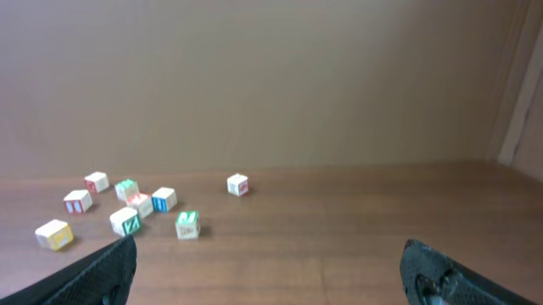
Query: Relative to the gripper, how far over to the left or right is the green-sided wooden cube at pixel (187, 223), in m?
Result: left 0.123m
Query: Relative to the gripper, how far over to the left or right is the yellow-sided cube at pixel (53, 233), in m?
Result: left 0.316m
Query: From the camera, how far is the green-sided wooden cube at pixel (187, 223), in m?
Result: 0.411m
